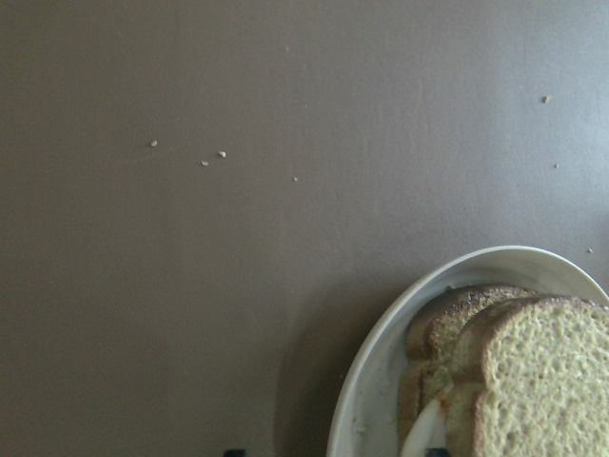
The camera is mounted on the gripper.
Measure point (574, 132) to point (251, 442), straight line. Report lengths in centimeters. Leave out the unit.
26
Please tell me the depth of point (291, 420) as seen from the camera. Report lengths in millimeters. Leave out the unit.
197
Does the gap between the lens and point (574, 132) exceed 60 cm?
no
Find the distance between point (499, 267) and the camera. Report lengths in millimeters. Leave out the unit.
223
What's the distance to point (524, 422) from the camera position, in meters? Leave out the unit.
0.18
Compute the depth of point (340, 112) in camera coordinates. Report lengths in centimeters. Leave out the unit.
21
